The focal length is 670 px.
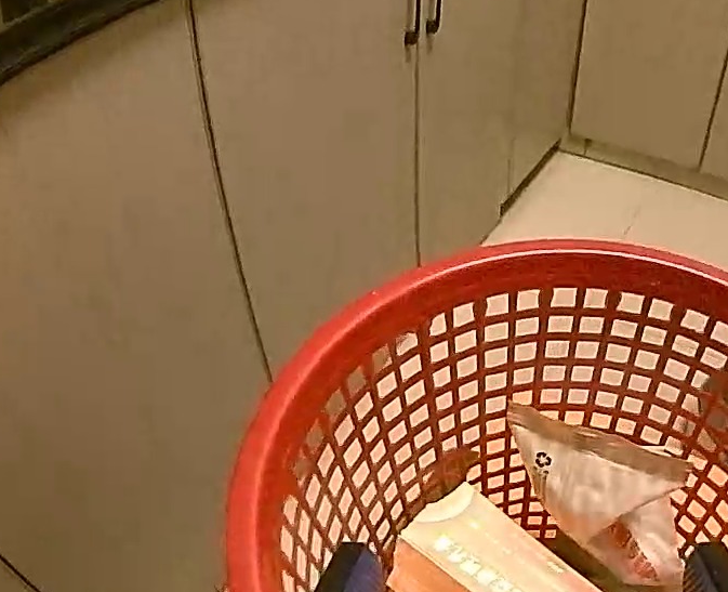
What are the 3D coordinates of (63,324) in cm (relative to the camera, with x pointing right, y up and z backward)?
(-26.1, -1.6, -53.2)

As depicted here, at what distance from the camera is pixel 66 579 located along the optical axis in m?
0.59

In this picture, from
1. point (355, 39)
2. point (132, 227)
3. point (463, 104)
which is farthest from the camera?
point (463, 104)

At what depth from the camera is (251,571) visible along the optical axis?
0.502 ft

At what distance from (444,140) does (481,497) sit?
34.44 inches

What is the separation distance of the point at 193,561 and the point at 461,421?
2.145 feet

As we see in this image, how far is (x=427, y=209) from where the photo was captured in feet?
3.68

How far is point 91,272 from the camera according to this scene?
54.5 cm

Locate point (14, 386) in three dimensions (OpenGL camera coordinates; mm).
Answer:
(-297, -63, -499)

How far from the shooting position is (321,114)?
0.77m

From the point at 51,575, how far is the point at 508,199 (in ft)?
4.17

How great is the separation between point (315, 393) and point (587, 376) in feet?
0.41

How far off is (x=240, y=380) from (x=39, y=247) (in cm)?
35.8

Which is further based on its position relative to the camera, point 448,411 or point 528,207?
point 528,207

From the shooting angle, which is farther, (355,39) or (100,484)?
(355,39)

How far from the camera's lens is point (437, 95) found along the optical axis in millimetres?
1003

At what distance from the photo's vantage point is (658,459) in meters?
0.23

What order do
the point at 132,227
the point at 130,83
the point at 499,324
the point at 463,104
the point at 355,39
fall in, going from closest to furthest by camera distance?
the point at 499,324
the point at 130,83
the point at 132,227
the point at 355,39
the point at 463,104

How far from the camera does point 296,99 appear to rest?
0.72m

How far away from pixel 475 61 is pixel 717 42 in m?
0.66

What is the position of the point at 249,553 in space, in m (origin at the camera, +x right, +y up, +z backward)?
(-0.031, -0.062, -0.157)

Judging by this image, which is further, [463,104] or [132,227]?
[463,104]

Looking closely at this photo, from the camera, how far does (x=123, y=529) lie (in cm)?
66.2
